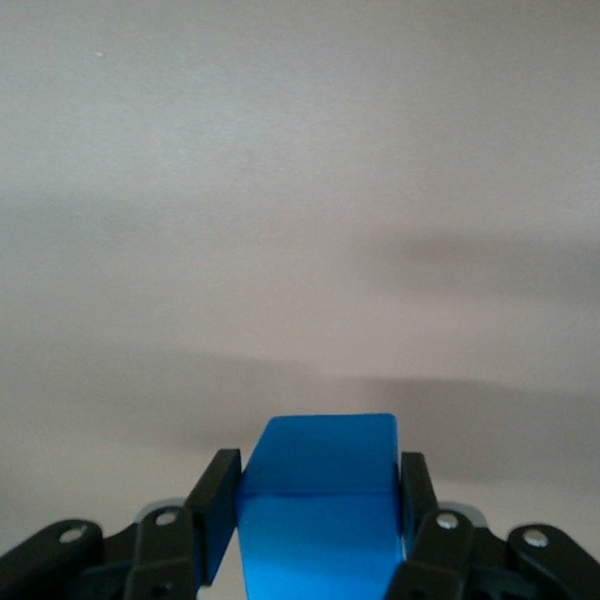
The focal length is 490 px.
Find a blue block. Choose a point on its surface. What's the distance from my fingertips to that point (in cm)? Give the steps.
Where the fingertips would meet: at (323, 478), depth ≈ 16.4 cm
Blue block: at (318, 496), depth ≈ 13.6 cm
Forward = object depth - fingertip depth = 13.6 - 16.4 = -2.8 cm
Right of the fingertips ≈ 0.0 cm
Down from the fingertips ≈ -0.5 cm
Distance = √(forward² + right² + down²) = √((-2.8)² + 0.0² + (-0.5)²) = 2.8 cm
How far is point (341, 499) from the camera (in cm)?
13.6
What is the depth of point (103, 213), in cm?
25.8
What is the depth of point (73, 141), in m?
0.25
